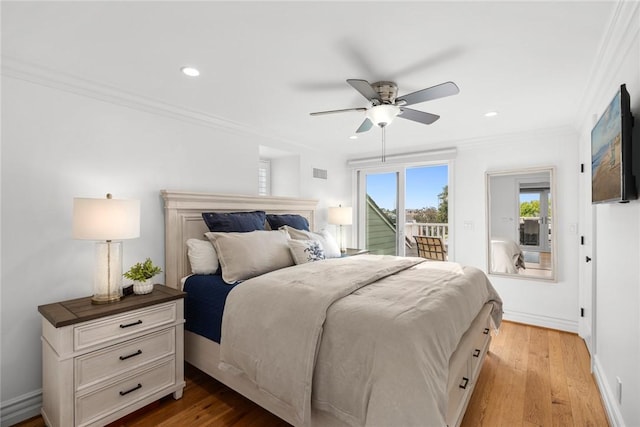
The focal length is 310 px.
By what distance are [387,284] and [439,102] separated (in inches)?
71.0

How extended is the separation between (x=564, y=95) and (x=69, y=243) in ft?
13.8

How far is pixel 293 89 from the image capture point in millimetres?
2527

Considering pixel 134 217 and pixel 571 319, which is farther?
pixel 571 319

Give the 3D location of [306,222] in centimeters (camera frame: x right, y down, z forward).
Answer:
(-17, 11, 379)

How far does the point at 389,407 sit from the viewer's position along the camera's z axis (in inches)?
52.6

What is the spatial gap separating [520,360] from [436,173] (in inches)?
112

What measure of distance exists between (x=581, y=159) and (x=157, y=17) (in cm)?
419

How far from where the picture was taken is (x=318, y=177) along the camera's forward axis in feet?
15.4

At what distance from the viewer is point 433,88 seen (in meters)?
2.04

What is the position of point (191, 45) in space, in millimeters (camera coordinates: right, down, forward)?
(-790, -1033, 1875)

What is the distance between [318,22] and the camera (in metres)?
1.65

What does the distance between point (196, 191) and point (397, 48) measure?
2.26m

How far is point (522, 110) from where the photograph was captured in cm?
302

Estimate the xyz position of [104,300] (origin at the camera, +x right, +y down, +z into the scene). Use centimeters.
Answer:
(-144, 58, 204)

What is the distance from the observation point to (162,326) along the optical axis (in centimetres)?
218

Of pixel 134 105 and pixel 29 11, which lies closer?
pixel 29 11

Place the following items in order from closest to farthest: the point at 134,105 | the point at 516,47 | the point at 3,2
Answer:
the point at 3,2, the point at 516,47, the point at 134,105

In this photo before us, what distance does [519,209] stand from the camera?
386cm

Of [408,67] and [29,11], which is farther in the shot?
[408,67]

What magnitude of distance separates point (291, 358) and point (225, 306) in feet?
2.31

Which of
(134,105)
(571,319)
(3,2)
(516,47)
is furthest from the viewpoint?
(571,319)

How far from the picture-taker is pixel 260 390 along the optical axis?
6.00 ft
